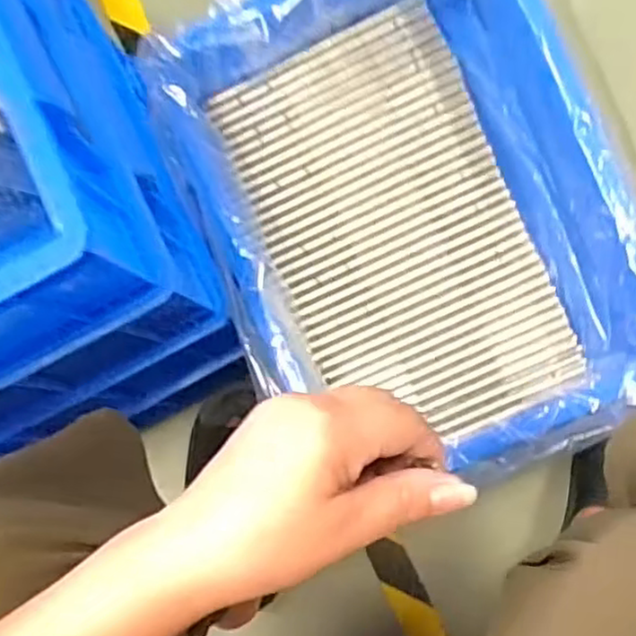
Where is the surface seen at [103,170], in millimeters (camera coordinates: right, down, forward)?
(-135, -87, 518)

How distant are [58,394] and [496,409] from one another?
36.7 cm

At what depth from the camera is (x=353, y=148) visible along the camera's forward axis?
65.5 centimetres

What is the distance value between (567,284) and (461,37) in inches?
9.60

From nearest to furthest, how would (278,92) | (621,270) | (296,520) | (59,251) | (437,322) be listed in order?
(296,520) → (59,251) → (621,270) → (437,322) → (278,92)

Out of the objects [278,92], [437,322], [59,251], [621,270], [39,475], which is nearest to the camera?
[59,251]

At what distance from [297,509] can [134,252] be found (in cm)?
29.1

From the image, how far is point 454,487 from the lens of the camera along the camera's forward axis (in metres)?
0.284

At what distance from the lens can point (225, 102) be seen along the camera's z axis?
2.262ft

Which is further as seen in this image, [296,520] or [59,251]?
[59,251]

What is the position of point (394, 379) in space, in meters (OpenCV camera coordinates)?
(0.069, 0.057, 0.607)

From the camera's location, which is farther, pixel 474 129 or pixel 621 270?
pixel 474 129

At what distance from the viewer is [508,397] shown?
1.925 ft

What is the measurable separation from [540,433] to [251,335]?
24.5cm

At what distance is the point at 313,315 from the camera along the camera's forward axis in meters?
0.627

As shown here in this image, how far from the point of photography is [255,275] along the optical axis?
601 millimetres

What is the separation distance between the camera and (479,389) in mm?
596

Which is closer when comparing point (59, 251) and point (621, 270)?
point (59, 251)

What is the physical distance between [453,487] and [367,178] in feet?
1.329

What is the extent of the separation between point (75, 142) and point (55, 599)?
315 mm

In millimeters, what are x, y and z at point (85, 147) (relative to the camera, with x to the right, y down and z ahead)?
(-143, -100, 511)

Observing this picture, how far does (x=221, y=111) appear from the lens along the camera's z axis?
0.688 meters

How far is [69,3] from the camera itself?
65.7 centimetres
